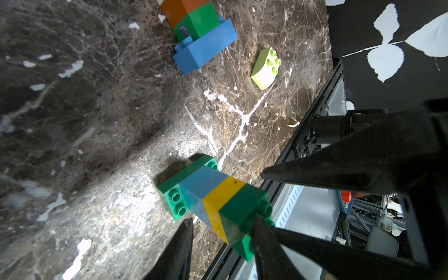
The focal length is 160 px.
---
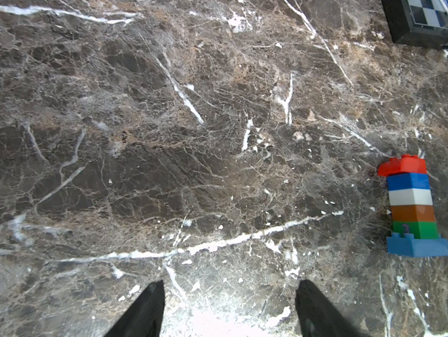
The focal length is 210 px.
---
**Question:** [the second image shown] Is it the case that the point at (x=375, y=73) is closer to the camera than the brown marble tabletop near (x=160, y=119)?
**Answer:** No.

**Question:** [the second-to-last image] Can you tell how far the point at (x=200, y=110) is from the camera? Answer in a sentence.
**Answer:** Along the camera's viewing axis, the point at (x=200, y=110) is 183 mm out.

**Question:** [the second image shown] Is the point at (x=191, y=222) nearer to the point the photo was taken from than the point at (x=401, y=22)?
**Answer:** Yes.

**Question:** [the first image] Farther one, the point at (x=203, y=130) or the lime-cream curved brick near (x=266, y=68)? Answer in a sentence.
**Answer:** As for the point at (x=203, y=130) and the lime-cream curved brick near (x=266, y=68), the farther away is the lime-cream curved brick near (x=266, y=68).

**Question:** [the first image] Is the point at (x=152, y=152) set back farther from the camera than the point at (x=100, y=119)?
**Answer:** Yes.

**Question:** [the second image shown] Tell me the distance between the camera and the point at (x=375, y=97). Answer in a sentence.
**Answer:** By my estimate, the point at (x=375, y=97) is 322 mm from the camera.

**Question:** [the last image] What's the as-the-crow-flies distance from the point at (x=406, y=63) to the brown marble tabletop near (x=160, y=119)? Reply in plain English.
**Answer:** Straight-line distance, the point at (x=406, y=63) to the brown marble tabletop near (x=160, y=119): 426 mm.

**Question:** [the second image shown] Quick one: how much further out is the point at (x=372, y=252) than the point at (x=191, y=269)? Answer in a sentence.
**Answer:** From the viewpoint, the point at (x=372, y=252) is farther than the point at (x=191, y=269) by approximately 61 mm.

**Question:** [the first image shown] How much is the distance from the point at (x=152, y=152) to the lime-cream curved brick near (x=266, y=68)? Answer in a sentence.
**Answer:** Between the point at (x=152, y=152) and the lime-cream curved brick near (x=266, y=68), the distance is 188 mm.

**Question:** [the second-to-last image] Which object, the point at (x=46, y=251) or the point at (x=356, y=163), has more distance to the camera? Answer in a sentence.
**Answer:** When the point at (x=46, y=251) and the point at (x=356, y=163) are compared by camera distance, the farther is the point at (x=46, y=251).

